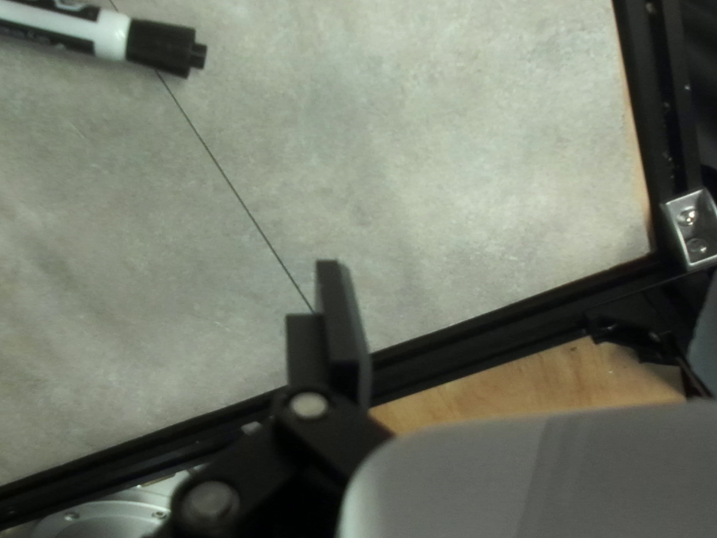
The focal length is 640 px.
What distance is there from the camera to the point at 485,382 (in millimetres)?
358

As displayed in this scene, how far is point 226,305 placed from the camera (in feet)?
0.988

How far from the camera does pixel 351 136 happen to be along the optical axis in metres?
0.260

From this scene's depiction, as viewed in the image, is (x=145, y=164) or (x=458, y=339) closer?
(x=145, y=164)

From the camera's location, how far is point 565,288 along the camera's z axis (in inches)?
12.44

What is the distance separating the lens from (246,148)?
0.839 ft

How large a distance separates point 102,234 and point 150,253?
2.2 centimetres

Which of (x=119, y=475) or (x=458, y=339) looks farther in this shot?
(x=119, y=475)

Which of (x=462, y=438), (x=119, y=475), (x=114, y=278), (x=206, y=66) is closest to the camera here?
(x=462, y=438)

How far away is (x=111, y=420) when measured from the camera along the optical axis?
0.338 meters

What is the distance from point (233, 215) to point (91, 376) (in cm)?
12.2

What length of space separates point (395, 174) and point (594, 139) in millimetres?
83

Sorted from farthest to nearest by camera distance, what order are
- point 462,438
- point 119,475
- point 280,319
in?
point 119,475 → point 280,319 → point 462,438

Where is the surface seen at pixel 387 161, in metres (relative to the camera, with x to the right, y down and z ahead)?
(0.012, -0.044, 0.268)

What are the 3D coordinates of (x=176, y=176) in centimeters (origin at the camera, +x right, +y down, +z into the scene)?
(-7.4, -3.8, 25.7)

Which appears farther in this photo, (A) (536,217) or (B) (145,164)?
(A) (536,217)

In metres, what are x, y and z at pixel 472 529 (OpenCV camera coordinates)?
(0.012, 0.028, 0.071)

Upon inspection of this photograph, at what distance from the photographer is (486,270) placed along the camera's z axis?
12.13 inches

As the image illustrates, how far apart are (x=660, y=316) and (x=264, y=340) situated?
0.180m

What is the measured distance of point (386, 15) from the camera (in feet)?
0.767

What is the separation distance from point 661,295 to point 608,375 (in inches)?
3.14

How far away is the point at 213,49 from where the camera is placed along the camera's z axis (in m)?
0.232

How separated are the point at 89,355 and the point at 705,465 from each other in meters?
0.289
